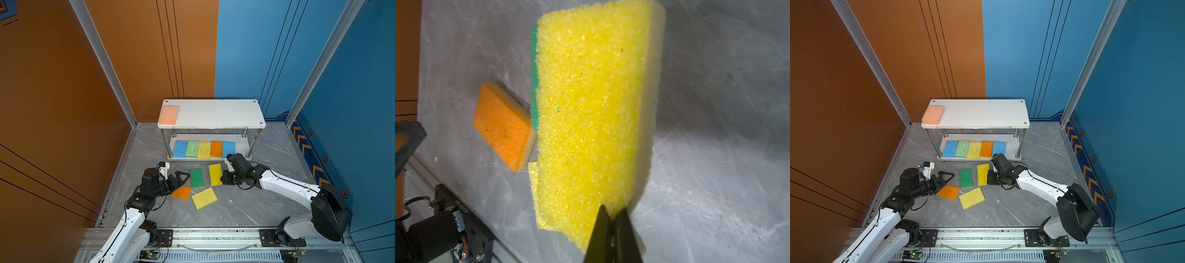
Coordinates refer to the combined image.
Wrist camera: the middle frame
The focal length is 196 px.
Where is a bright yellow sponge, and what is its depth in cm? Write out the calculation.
Position in the image: (591, 114)
Opposite edges: (580, 249), (600, 3)
Size in the image = sqrt((600 - 580)**2 + (249 - 3)**2) = 247 px
Physical size ~ 11.7 cm
Distance from the camera = focal length * physical size / size in the image = 196 * 11.7 / 247 = 9.3 cm
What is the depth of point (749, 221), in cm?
14.7
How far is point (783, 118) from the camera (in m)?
0.135
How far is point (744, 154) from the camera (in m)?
0.147
